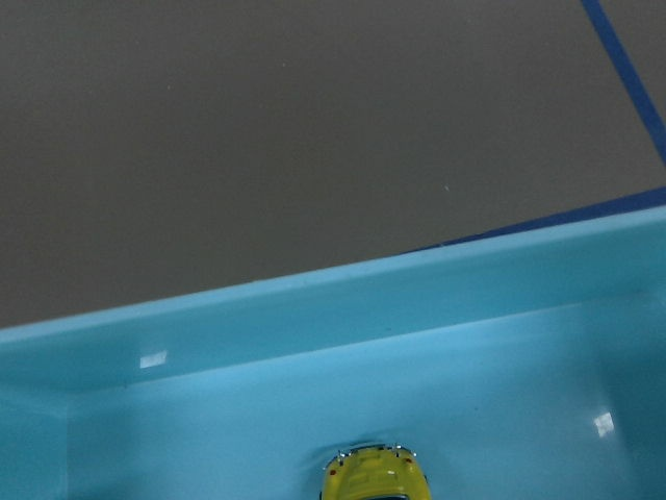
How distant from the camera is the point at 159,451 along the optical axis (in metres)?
0.224

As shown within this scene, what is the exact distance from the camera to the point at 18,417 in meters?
0.210

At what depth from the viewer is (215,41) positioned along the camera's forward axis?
0.303m

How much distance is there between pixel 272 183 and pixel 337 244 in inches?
2.05

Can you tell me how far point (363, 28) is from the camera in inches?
11.68

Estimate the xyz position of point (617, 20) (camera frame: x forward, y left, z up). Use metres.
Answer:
(0.284, -0.169, 0.135)

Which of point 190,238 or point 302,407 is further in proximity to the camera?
point 190,238

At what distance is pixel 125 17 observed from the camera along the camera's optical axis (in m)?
0.315

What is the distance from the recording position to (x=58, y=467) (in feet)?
0.732

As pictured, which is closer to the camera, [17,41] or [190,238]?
[190,238]

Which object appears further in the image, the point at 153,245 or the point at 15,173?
the point at 15,173

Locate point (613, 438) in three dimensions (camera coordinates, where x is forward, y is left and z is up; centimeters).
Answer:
(21.1, -12.4, -8.4)

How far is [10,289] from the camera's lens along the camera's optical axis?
0.263 m

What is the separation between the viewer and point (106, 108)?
29.4 centimetres

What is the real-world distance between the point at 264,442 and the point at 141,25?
0.880 feet

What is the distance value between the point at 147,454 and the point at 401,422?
119 mm

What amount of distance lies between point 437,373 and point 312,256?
0.282ft

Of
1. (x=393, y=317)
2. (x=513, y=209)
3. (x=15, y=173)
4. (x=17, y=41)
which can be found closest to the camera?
(x=393, y=317)

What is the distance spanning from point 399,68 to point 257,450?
0.733 feet

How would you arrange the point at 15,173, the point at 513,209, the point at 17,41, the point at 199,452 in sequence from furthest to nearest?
the point at 17,41, the point at 15,173, the point at 513,209, the point at 199,452

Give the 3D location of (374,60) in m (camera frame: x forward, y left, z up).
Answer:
(0.289, -0.025, 0.113)

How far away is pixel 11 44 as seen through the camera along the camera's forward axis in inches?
12.44

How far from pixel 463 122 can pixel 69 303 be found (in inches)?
9.40
